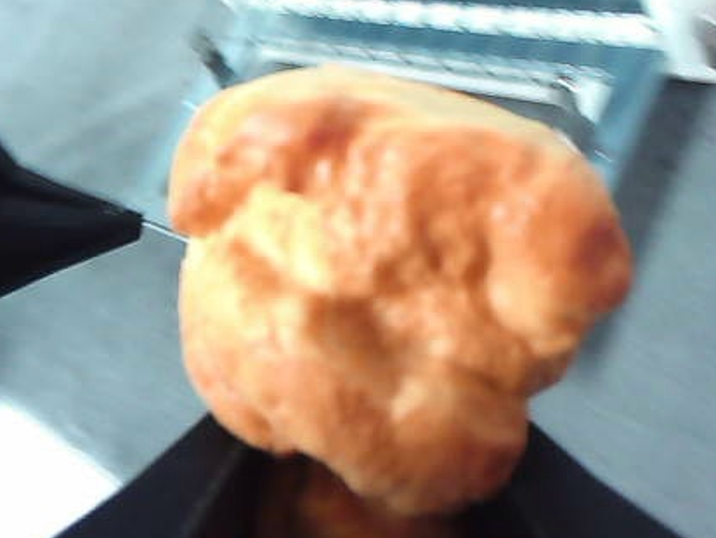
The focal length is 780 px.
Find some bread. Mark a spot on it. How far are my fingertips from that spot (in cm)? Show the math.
Where the fingertips would meet: pixel (365, 386), depth ≈ 12.3 cm
Bread: pixel (387, 287), depth ≈ 7.6 cm
Ahead = object depth - fingertip depth = 7.6 - 12.3 = -4.7 cm
Right of the fingertips ≈ 0.2 cm
Down from the fingertips ≈ -2.1 cm
Distance = sqrt(ahead^2 + right^2 + down^2) = sqrt((-4.7)^2 + 0.2^2 + (-2.1)^2) = 5.2 cm
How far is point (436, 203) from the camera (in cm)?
7.5
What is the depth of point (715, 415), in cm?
31.0
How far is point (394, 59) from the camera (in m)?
0.472
